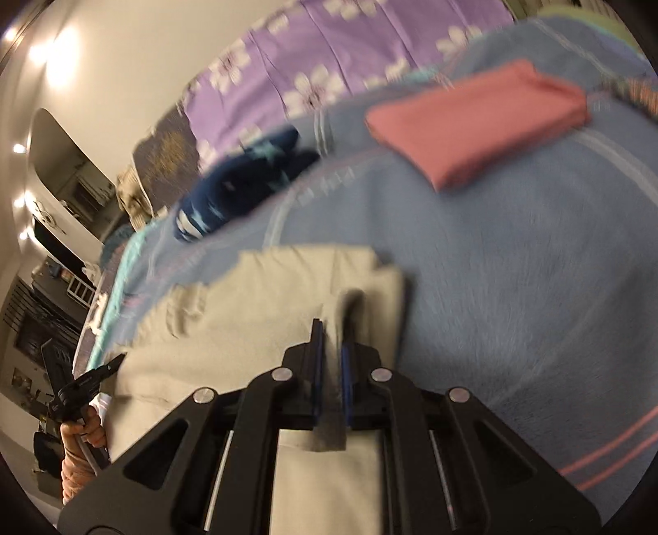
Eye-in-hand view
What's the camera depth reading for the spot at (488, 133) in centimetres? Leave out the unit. 13.9
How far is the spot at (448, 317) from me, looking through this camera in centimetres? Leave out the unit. 11.1
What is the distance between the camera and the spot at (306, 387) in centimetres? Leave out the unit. 7.7
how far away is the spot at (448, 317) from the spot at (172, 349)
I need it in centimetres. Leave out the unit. 26.8
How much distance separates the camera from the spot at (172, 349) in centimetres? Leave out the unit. 22.9
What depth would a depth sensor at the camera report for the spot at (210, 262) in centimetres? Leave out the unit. 31.2
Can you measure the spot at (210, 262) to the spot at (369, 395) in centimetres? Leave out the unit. 29.6
